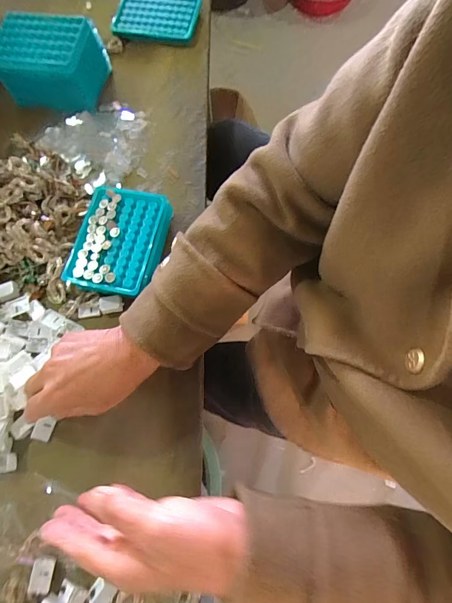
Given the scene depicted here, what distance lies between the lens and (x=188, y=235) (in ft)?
1.056

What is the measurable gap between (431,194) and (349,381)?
4.95 inches

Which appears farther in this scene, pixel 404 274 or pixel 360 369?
pixel 360 369

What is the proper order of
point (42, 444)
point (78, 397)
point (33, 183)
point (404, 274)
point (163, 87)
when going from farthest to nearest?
point (163, 87) > point (33, 183) > point (42, 444) > point (78, 397) > point (404, 274)

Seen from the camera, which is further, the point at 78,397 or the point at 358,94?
the point at 78,397

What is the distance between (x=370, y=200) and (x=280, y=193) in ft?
0.298

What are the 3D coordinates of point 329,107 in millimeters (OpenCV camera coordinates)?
(69, -130, 238)

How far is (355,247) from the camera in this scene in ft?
0.719

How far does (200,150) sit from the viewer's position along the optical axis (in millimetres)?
489

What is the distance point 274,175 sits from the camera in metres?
0.276

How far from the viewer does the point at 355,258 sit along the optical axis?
223 mm

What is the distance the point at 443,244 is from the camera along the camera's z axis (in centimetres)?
17.6

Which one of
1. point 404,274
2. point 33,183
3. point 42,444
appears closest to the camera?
point 404,274

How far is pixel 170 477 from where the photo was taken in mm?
356

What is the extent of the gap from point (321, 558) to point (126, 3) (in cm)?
76.5

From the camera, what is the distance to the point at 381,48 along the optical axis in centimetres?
20.4

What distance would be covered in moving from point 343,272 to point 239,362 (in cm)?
60.5

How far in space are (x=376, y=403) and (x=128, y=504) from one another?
17.2 centimetres

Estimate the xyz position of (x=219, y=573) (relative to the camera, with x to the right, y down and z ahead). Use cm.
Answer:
(-0.4, 15.9, 19.7)

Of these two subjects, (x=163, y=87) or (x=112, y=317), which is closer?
(x=112, y=317)

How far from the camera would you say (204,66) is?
53.7cm

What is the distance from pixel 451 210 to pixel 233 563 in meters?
0.225

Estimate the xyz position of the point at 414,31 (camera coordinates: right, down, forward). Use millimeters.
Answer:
(93, -133, 177)
